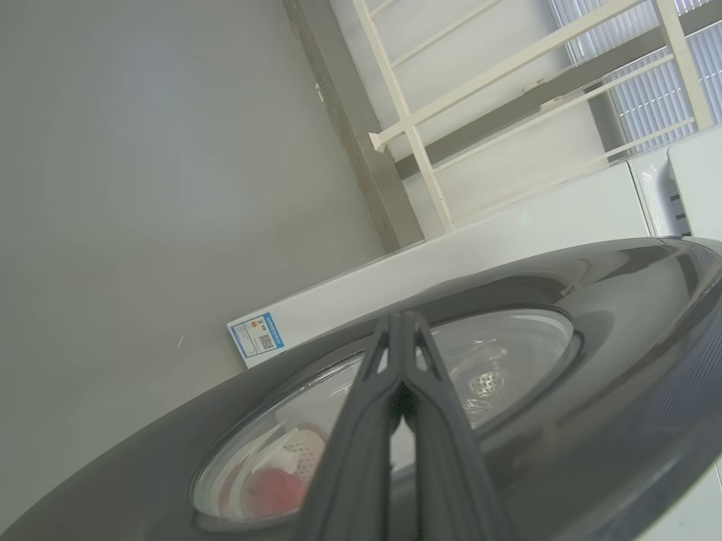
Looking at this photo, what's the depth of the point at (513,218)?

0.382 m.

Looking at this photo, what's the depth of the point at (692,215)?

0.318 m.

Looking at this photo, what's the depth of the point at (575,236)?

0.367 m.

